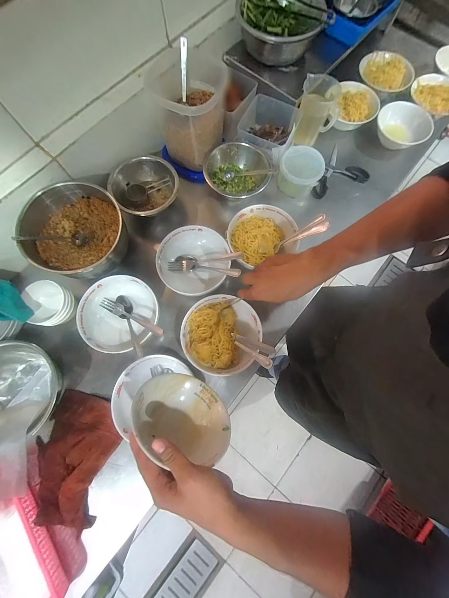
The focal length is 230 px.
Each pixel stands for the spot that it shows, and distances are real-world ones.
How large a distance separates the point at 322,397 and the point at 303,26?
90.6 centimetres

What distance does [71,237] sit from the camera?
554 mm

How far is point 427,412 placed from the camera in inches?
7.35

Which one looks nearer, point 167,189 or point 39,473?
point 39,473

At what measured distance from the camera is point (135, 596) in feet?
3.801

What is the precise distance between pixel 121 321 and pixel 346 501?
4.847 feet

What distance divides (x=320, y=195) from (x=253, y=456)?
136.5 centimetres

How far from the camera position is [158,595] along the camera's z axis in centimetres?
115.8

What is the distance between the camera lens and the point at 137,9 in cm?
49.0

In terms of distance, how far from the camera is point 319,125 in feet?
2.095

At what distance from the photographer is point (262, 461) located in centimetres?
130.6

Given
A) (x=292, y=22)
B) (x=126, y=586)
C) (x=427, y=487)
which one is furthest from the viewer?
(x=126, y=586)

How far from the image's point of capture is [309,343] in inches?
21.32

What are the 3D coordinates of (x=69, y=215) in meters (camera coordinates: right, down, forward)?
(-0.374, -0.202, 0.560)

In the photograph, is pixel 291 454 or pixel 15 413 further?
pixel 291 454

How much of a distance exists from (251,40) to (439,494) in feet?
3.079

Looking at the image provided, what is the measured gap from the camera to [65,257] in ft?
1.741

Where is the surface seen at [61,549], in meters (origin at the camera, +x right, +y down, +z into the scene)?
(-0.316, 0.485, 0.448)

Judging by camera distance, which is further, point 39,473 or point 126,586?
point 126,586

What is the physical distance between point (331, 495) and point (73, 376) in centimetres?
142.6

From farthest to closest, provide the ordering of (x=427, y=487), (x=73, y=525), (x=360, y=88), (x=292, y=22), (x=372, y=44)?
(x=372, y=44)
(x=360, y=88)
(x=292, y=22)
(x=73, y=525)
(x=427, y=487)

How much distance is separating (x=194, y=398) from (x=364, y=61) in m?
1.071

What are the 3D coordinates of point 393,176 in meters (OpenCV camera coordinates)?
(0.521, -0.379, 0.713)
